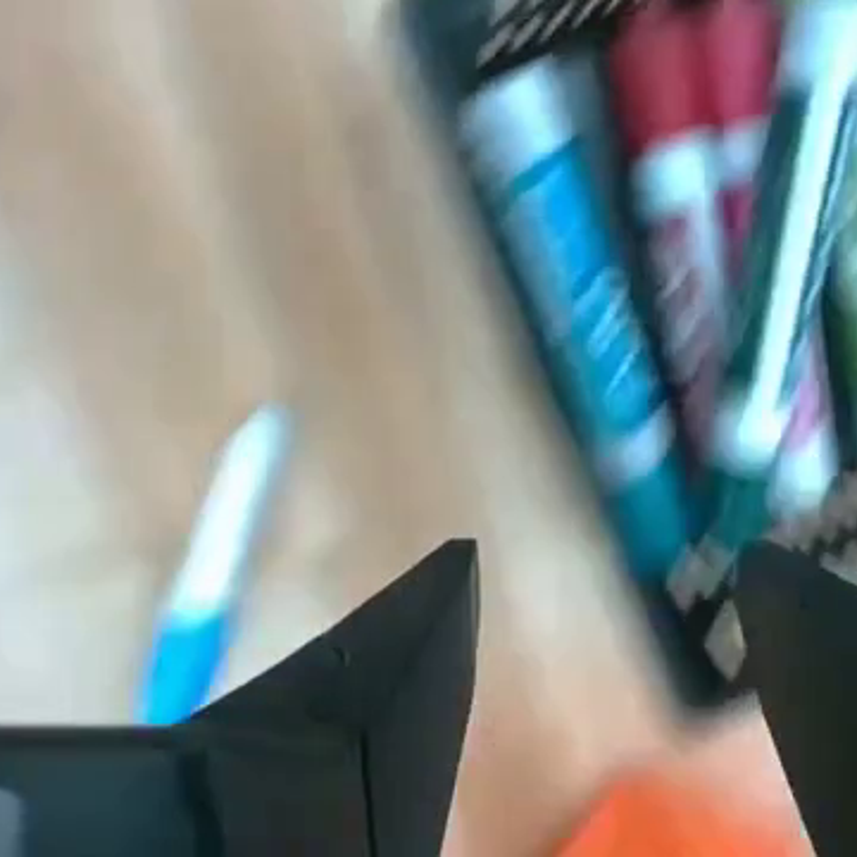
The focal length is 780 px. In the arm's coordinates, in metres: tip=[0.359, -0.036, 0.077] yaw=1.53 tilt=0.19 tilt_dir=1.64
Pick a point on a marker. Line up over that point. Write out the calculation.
Marker: pixel (234, 513)
Going straight down, the gripper lands at: (510, 391)
Gap right in the picture ≈ -0.065 m
Gap up in the picture ≈ -0.022 m
Picture right, in the arm's axes = (cos(yaw), sin(yaw)) = (cos(1.53), sin(1.53)) = (0.041, 0.999)
Picture up, in the arm's axes = (-sin(yaw), cos(yaw)) = (-0.999, 0.041)
Move = gap right × picture right + gap up × picture up = -0.065 × (0.041, 0.999) + (-0.022) × (-0.999, 0.041) = (0.019, -0.066) m
Goal = tip + move = (0.359, -0.036) + (0.019, -0.066) = (0.378, -0.102) m
Distance to move = √(0.019² + (-0.066)²) = 0.069 m
Lined up already (within 0.02 m)? 0.069 ≥ 0.02, so no
